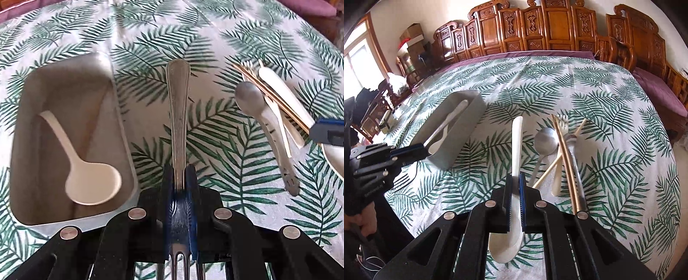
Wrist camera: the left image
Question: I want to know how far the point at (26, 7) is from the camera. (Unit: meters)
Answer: approximately 0.794 m

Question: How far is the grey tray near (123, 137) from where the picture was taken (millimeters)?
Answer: approximately 242 mm

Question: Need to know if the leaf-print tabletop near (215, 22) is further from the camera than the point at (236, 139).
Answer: yes

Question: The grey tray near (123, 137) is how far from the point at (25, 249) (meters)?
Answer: approximately 0.173 m

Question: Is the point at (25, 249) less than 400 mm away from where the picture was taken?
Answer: yes

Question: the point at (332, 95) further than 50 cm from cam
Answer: no

